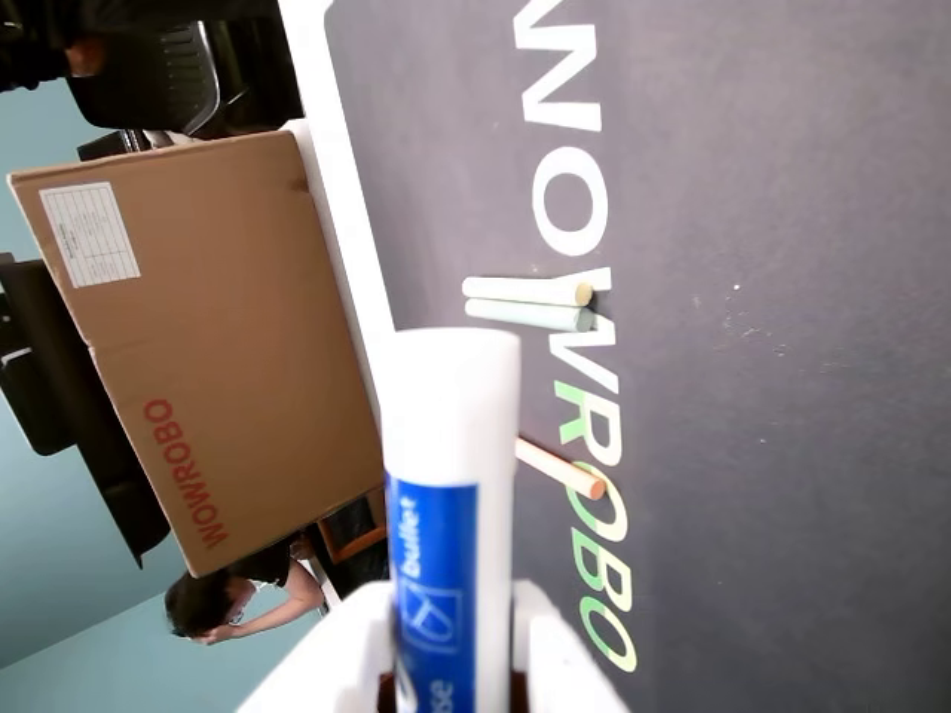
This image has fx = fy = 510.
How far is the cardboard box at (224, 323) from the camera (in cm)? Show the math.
Real size ≈ 38.7 cm
Edge pixels: (148, 153), (313, 520)
Size in the image = sqrt((313 - 148)^2 + (520 - 153)^2) = 402 px
Distance = focal length * real size / size in the image = 510 * 38.7 / 402 = 49.1 cm
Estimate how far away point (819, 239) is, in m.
0.124
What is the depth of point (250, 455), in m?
0.520
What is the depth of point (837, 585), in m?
0.150
